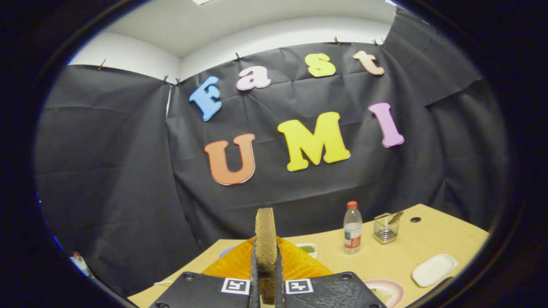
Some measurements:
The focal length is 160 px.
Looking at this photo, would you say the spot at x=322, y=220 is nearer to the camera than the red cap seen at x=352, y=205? no
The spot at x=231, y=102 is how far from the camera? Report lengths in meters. 0.950 m
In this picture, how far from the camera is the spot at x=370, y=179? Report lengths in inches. 30.3 in
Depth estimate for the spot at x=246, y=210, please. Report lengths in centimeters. 83.5 cm
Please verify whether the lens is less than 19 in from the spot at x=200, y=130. no
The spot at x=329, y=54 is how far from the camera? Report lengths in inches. 35.4 in
